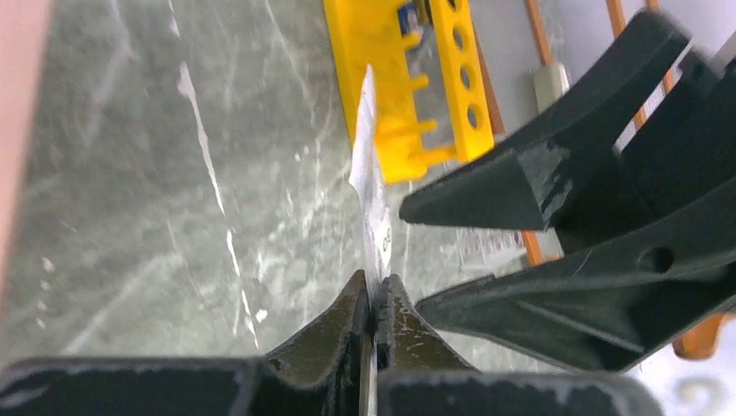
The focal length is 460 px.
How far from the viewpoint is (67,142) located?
26.6 cm

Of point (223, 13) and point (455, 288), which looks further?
point (223, 13)

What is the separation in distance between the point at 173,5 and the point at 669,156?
30.4 cm

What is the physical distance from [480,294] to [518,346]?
0.03 m

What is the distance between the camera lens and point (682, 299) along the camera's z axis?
0.442 ft

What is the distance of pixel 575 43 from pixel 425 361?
764 mm

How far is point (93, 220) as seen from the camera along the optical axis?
0.27 meters

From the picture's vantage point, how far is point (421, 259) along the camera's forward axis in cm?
44.0

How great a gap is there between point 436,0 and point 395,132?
0.11 metres

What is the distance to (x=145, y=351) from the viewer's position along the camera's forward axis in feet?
0.91

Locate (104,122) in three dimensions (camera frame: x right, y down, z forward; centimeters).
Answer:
(-15.3, -4.9, 27.9)

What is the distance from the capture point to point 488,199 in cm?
19.2

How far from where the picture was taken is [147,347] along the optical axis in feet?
0.91

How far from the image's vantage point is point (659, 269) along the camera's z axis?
0.12 meters

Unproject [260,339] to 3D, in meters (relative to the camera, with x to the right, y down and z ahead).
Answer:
(-0.075, 0.093, 0.324)

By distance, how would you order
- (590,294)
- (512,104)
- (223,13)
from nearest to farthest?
1. (590,294)
2. (223,13)
3. (512,104)

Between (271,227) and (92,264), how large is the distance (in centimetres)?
11.4

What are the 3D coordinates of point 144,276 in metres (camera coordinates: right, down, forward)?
(-0.134, 0.041, 0.282)

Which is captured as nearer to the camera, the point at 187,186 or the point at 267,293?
the point at 187,186

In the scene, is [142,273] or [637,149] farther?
[142,273]

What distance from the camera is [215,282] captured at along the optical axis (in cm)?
30.9

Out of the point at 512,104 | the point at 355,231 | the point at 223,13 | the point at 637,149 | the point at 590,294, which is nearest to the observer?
the point at 590,294

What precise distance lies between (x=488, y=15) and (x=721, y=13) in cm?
33.9
